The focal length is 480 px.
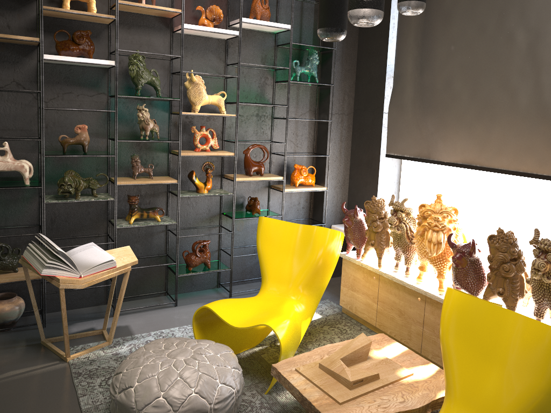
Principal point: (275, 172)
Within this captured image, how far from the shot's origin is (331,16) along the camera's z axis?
1.93 m

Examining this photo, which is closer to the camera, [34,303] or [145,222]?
[34,303]

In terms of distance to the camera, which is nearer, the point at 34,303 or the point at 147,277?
the point at 34,303

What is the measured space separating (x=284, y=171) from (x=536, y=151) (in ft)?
6.70

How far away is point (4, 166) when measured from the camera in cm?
330

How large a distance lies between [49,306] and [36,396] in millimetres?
1174

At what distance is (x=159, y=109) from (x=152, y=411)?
2465 millimetres

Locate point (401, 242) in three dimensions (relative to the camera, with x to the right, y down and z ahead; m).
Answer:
(0.90, 0.50, 3.38)

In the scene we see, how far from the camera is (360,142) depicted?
15.4ft

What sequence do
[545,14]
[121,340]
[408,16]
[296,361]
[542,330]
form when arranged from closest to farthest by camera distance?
1. [542,330]
2. [296,361]
3. [545,14]
4. [121,340]
5. [408,16]

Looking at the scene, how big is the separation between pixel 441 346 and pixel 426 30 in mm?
2674

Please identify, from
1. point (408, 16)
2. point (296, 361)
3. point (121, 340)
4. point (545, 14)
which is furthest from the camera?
point (408, 16)

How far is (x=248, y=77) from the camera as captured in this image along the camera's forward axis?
14.3 feet

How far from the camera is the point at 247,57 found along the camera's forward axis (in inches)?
170

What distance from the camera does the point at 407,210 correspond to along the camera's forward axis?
129 inches

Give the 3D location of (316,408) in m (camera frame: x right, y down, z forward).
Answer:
(0.19, 1.09, 2.19)

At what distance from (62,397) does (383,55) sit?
363cm

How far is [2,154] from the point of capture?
3.47m

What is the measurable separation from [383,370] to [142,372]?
1240 mm

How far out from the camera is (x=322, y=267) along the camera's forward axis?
3.26m

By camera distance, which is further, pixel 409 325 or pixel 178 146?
pixel 178 146

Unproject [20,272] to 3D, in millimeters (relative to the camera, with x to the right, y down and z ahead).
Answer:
(-1881, 740, 3506)

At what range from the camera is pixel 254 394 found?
2.78 meters
